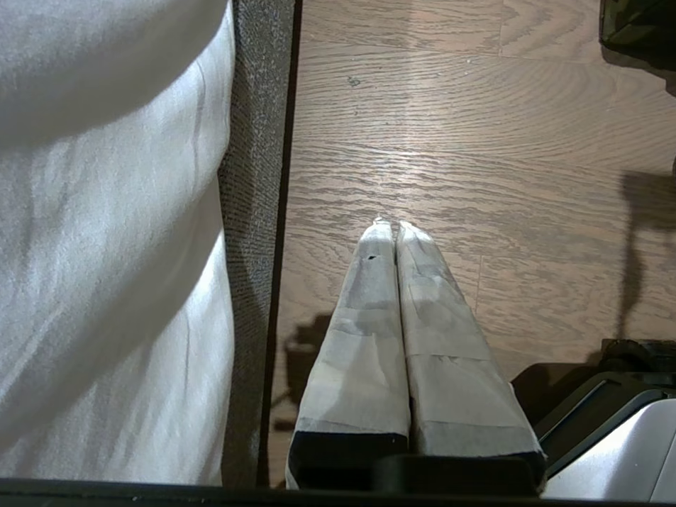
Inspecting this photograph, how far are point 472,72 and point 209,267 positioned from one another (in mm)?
477

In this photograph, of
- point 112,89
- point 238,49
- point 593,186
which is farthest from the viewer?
point 593,186

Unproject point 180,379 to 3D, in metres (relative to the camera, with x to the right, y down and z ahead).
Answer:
(-0.086, 0.069, 0.252)

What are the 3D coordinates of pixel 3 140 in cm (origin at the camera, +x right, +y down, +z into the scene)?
(-9.8, -3.3, 13.7)

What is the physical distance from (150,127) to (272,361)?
45.6cm

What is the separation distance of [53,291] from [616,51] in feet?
2.229

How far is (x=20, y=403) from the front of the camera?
0.504 feet

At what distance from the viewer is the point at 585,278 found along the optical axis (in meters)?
0.588

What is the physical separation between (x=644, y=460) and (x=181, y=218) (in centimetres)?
38.4

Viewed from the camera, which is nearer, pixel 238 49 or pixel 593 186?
pixel 238 49

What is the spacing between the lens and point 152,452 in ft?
0.754

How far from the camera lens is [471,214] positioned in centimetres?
59.6

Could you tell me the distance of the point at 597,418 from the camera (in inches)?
14.92

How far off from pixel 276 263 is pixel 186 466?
37.2 cm

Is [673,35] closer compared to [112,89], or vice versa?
[112,89]

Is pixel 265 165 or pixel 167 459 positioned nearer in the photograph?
pixel 167 459

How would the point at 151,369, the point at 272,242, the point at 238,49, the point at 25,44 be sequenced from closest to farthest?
the point at 25,44, the point at 151,369, the point at 238,49, the point at 272,242

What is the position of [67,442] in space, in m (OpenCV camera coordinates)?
(-0.105, 0.074, 0.179)

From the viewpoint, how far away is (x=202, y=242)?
263 millimetres

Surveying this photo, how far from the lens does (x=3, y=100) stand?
0.135 metres

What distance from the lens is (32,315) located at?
152mm

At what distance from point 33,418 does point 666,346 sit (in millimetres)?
675

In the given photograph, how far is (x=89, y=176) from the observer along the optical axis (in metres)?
0.170
